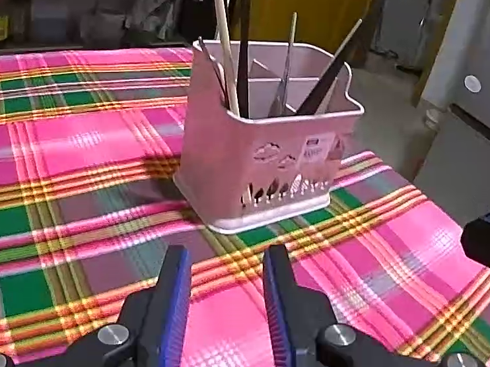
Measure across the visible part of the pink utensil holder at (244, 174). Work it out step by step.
Actual size ≈ 18.3 cm
Opposite edges: (256, 226), (284, 43)
Size in the image = √((284 − 256)² + (226 − 43)²) = 185 px
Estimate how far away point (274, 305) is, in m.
0.09
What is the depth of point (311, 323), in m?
0.08
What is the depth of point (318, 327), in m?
0.08
